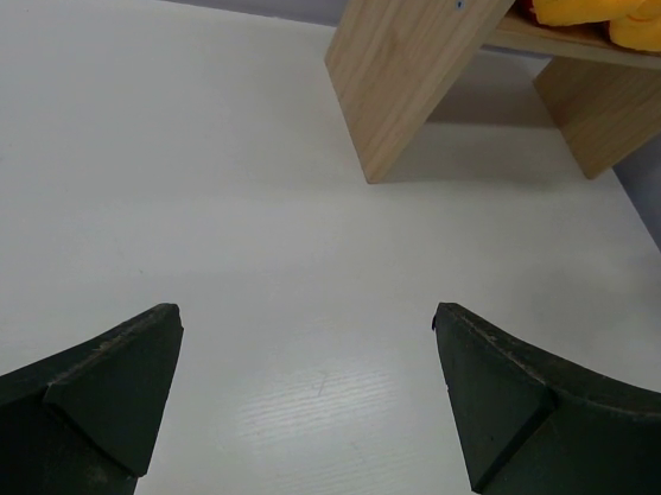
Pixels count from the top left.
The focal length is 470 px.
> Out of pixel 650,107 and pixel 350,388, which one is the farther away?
pixel 650,107
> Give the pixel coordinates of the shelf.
412,54
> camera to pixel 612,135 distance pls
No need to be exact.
about 67 centimeters
